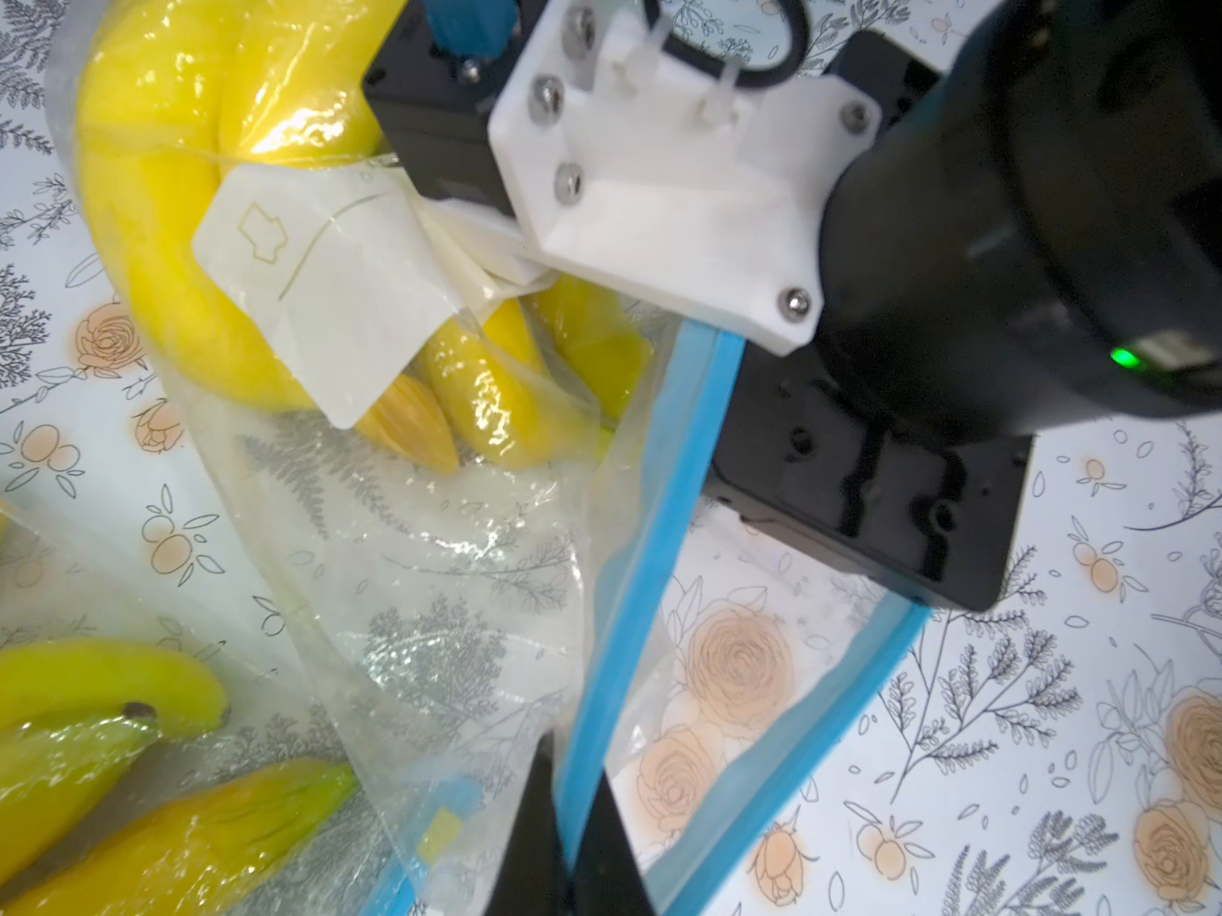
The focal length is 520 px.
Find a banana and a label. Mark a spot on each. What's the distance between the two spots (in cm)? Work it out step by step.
Banana: at (176, 868), depth ≈ 12.7 cm
Label: at (310, 243), depth ≈ 12.6 cm
Gap across the image ≈ 14.6 cm
Depth gap = 12.7 - 12.6 = 0.1 cm
Straight-line distance = √(gap across the image² + depth gap²) = √(14.6² + 0.1²) = 14.6 cm
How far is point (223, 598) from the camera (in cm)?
17.3
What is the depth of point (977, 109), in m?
0.072
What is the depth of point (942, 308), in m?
0.082
